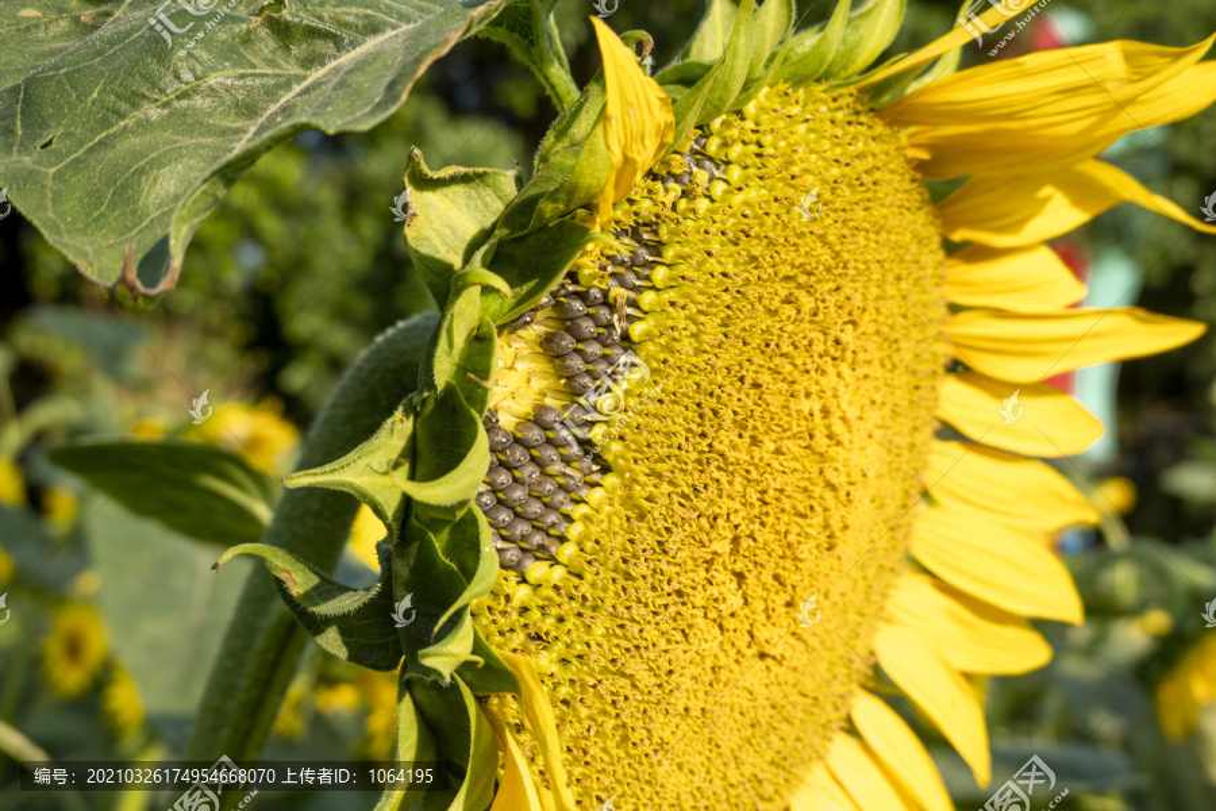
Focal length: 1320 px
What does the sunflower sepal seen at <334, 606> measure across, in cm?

2.8

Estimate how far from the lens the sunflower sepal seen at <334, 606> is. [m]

0.311

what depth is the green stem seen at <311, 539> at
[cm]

36.6

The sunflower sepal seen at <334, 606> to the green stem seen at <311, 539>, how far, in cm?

5.8

